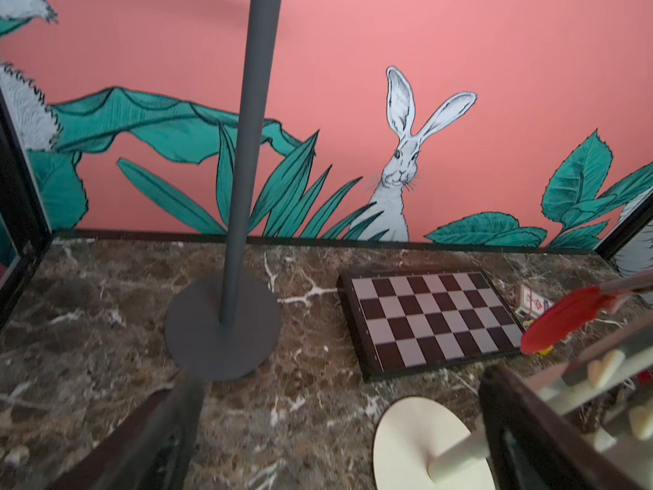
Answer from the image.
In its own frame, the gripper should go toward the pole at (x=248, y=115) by 7 centimeters left and 3 centimeters up.
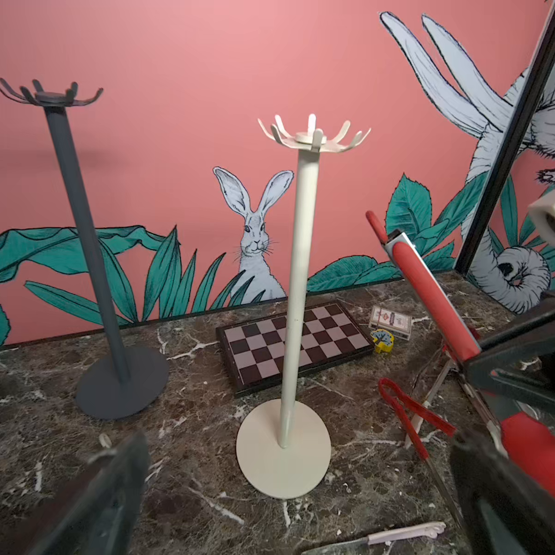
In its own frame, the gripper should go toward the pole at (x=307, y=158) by 1 centimeter right and 5 centimeters up.
